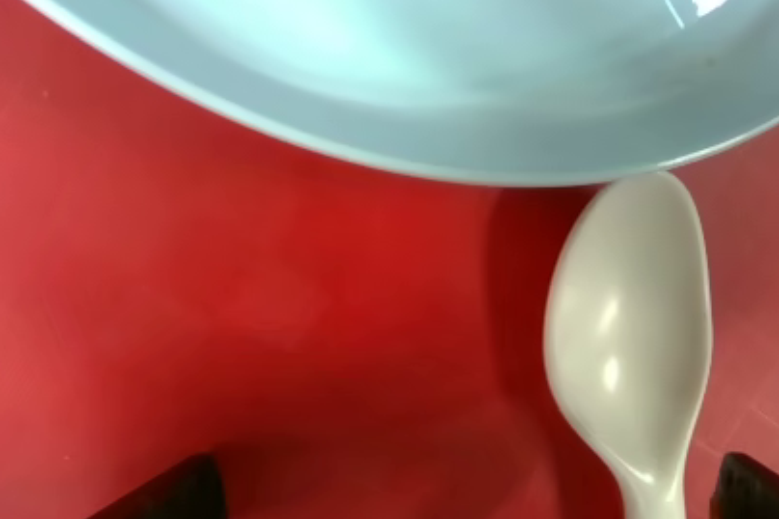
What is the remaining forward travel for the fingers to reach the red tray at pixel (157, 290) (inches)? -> 0.3 in.
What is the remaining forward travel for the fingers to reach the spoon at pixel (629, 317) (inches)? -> 0.8 in.
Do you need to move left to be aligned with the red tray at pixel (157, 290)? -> Yes.
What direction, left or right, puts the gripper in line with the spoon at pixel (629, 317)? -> Right.
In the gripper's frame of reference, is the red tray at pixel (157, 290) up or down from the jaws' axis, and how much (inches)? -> 1.1 in up.
